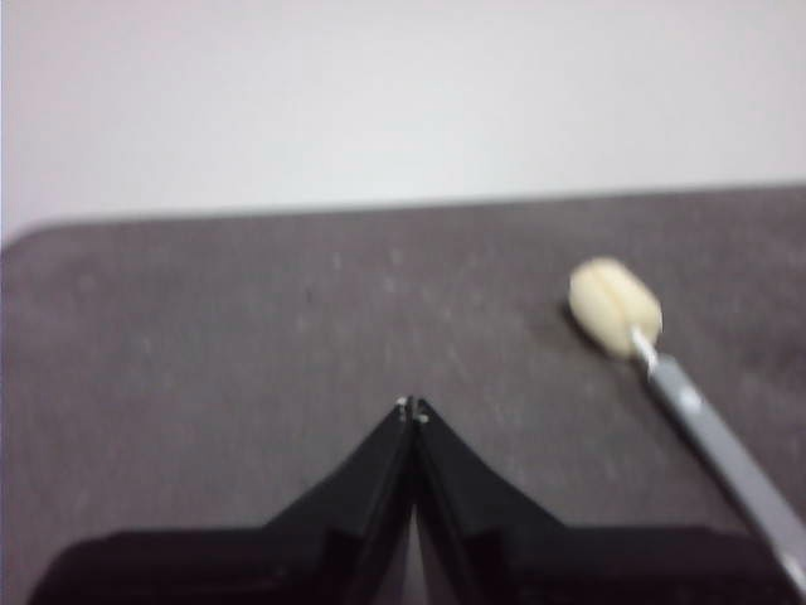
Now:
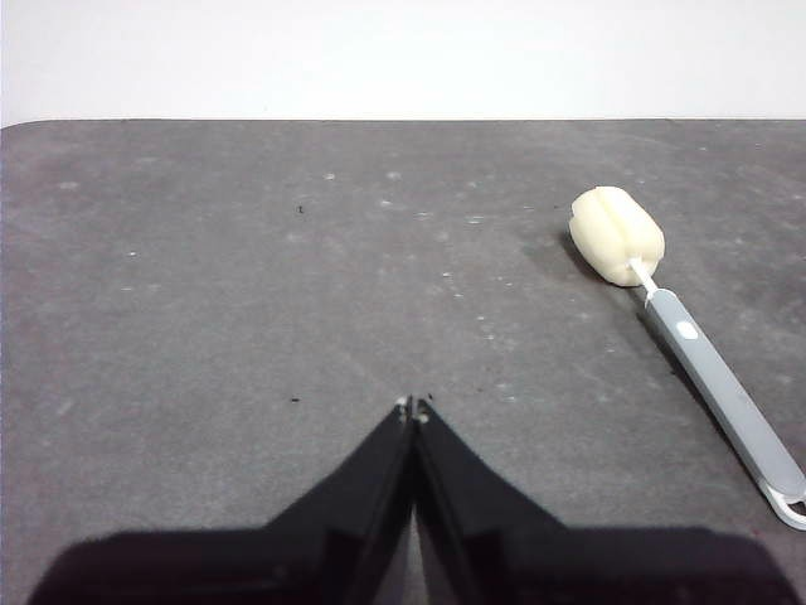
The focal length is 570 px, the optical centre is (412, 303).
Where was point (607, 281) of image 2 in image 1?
[610, 354]
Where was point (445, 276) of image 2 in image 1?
[450, 354]
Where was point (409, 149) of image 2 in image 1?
[412, 231]
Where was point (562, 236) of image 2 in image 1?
[563, 310]
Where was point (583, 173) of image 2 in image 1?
[582, 247]
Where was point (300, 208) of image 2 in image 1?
[308, 294]
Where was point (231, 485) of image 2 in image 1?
hidden
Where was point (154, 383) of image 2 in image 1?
[167, 474]
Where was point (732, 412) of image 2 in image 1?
[741, 481]
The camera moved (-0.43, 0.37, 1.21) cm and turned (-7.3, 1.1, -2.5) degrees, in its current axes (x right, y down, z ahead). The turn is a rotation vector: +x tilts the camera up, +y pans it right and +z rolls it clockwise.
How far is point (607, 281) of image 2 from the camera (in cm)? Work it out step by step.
Match in image 1: (610, 354)
Lens distortion: small
Without the rotation = (610, 354) rotated by (7.3, -1.1, 2.5) degrees = (596, 289)
Shift in x = 596 - 607 = -11 px
Pixels from centre = 596 - 412 = 184 px
Depth = (focal length × move right - pixels from centre × move ahead) / shift = (570 × (-0.43) - 184 × 1.21) / (-11) = (-245.1 - 222.64) / (-11) = -467.74 / (-11) = 42.5 cm
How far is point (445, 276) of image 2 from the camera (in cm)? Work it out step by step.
Match in image 1: (450, 354)
Lens distortion: small
Without the rotation = (450, 354) rotated by (7.3, -1.1, 2.5) degrees = (438, 283)
Shift in x = 438 - 445 = -7 px, too small to triangulate
Depth ≈ 41.4 cm
